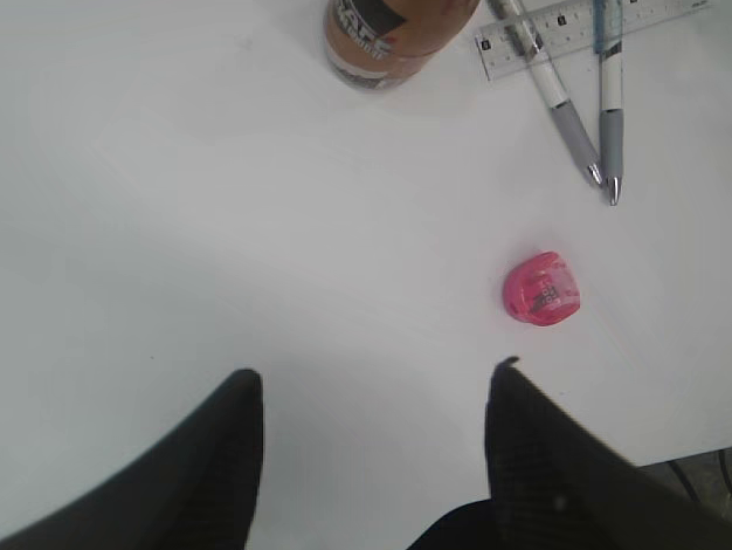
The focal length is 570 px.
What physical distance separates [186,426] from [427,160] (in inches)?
9.92

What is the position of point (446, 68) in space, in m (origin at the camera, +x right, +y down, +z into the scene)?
(0.045, -0.116, 0.321)

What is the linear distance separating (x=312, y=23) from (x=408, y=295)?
0.508 feet

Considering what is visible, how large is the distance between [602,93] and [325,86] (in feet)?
0.551

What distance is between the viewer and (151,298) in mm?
290

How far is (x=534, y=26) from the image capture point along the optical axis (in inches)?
12.75

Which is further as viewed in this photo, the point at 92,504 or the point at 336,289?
the point at 336,289

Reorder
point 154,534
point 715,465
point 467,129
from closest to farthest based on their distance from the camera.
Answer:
1. point 154,534
2. point 467,129
3. point 715,465

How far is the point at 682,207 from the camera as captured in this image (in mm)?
363

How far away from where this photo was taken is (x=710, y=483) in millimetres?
381

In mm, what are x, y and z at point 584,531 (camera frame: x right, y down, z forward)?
(27, 32, 74)

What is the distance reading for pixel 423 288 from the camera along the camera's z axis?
325mm

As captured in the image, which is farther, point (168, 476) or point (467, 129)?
point (467, 129)

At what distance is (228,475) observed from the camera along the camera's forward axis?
9.5 centimetres

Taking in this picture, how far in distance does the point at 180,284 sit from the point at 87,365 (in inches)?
2.29

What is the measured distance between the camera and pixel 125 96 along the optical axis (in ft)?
0.926

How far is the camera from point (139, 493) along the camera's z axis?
0.076m

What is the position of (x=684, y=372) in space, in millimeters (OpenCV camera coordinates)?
(202, 62, 370)

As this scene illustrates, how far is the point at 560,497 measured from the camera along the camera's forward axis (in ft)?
0.270

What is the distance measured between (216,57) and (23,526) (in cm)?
24.8

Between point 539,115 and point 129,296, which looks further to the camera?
point 539,115

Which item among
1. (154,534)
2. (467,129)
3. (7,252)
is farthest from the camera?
(467,129)

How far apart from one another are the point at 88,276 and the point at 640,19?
342 millimetres
